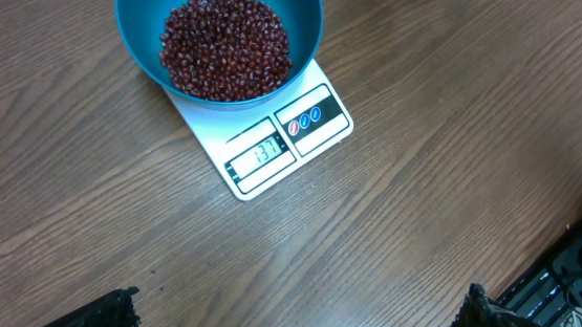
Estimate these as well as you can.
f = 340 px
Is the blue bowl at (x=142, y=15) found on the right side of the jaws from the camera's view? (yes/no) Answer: no
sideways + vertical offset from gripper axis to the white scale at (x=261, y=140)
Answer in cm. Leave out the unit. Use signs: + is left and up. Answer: (4.3, -3.9)
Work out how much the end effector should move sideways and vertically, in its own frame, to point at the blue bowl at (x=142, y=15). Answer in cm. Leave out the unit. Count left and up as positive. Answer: (14.1, 7.9)
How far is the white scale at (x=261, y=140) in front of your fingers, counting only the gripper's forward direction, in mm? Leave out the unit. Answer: 272
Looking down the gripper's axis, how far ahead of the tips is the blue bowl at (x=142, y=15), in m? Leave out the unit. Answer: 0.263
